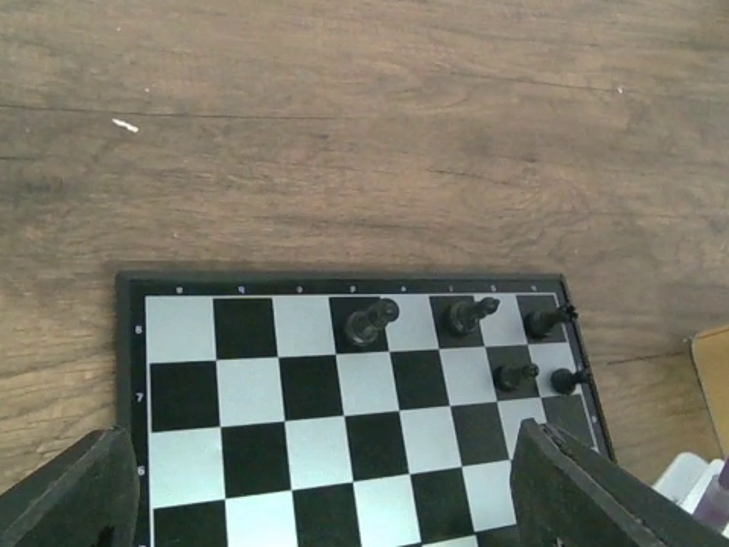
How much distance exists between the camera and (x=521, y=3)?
52.9 cm

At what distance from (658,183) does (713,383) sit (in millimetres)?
169

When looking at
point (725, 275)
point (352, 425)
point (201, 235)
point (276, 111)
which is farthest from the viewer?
point (725, 275)

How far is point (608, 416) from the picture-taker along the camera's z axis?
1.311ft

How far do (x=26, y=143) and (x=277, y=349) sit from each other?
173mm

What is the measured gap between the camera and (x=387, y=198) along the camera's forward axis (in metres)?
0.39

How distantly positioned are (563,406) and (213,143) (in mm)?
261

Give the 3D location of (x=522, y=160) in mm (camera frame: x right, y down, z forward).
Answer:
(119, -85, 455)

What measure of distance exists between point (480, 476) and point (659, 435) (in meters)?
0.16

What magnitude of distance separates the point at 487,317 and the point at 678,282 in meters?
0.20

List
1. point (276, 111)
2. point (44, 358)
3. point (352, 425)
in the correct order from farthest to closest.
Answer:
1. point (276, 111)
2. point (352, 425)
3. point (44, 358)

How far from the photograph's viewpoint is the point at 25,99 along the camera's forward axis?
0.31 meters

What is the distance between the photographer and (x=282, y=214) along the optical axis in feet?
1.16

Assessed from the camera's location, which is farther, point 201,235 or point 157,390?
point 201,235

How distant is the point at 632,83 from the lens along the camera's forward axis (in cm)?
55.3

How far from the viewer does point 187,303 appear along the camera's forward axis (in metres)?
0.29

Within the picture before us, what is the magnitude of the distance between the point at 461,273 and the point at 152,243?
18.3cm

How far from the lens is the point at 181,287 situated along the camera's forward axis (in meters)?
0.29

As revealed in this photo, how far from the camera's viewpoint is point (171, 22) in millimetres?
369

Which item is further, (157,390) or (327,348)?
(327,348)

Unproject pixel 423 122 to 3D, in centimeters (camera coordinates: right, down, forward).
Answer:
(4.2, -10.8, 42.7)

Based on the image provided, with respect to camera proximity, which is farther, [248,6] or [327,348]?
[248,6]

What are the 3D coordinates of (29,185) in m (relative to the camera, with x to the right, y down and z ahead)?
(-0.174, -0.046, 0.296)
